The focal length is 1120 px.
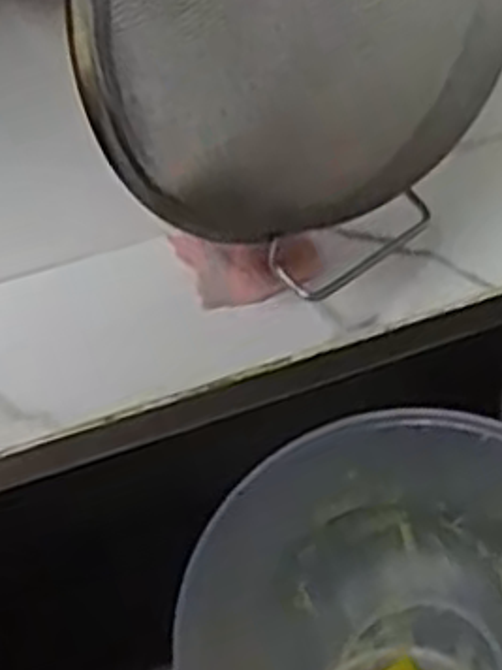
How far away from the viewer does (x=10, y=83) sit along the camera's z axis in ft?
2.05

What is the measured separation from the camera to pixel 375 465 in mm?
647

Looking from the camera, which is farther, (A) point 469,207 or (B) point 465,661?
(A) point 469,207

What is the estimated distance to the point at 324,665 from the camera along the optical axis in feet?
2.21

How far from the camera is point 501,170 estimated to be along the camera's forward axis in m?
0.77

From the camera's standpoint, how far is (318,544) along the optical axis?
2.243ft

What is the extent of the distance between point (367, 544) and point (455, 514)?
2.33 inches

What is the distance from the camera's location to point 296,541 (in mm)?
662

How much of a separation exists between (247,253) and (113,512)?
0.18m

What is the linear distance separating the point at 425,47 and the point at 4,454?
0.30 metres

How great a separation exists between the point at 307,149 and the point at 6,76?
7.93 inches

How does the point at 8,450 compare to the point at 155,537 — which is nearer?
the point at 8,450

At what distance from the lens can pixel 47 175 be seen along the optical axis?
0.70m

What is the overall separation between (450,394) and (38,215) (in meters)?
0.28

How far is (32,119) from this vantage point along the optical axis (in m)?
0.66

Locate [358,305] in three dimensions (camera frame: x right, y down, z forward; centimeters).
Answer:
(6.4, -1.7, 66.0)

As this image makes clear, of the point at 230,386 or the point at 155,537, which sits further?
the point at 155,537

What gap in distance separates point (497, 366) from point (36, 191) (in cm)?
30.4

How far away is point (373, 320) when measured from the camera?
656 millimetres

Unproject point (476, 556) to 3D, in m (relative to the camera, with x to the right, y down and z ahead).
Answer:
(0.139, 0.136, 0.672)

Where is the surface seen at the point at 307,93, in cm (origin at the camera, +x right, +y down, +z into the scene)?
(2.6, -10.7, 50.0)
